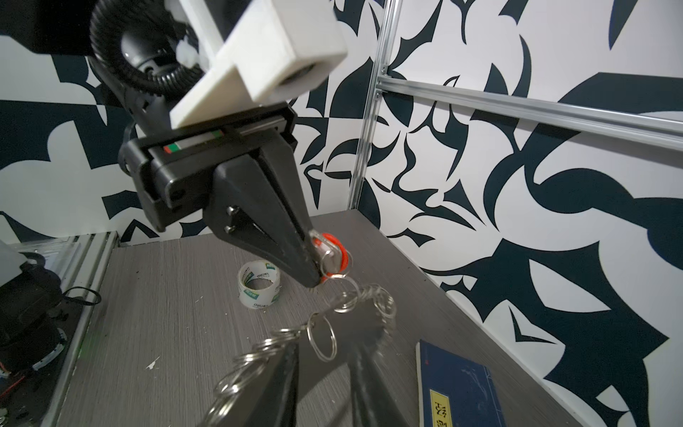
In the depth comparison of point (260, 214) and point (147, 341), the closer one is point (260, 214).
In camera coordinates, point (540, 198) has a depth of forty-four centimetres.
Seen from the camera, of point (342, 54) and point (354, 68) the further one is point (354, 68).
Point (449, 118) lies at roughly fifty-seven centimetres from the camera.
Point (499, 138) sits forty-eight centimetres from the camera.
